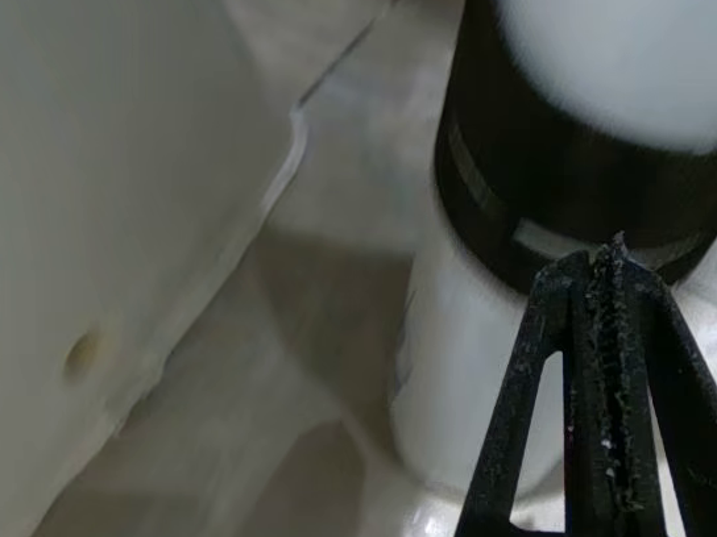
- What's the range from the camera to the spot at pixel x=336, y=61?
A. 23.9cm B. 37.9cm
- B
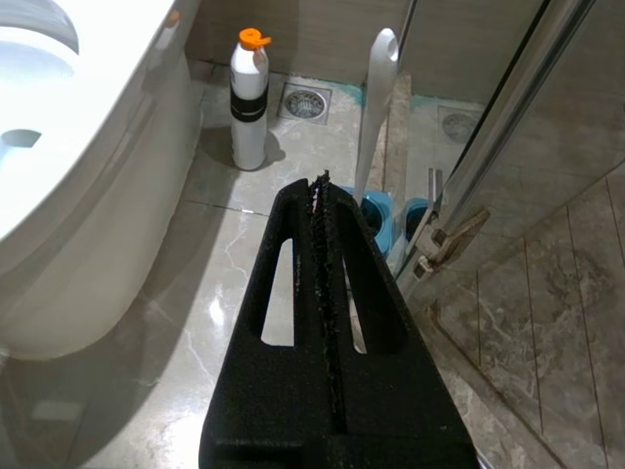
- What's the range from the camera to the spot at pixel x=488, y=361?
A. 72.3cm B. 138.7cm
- A
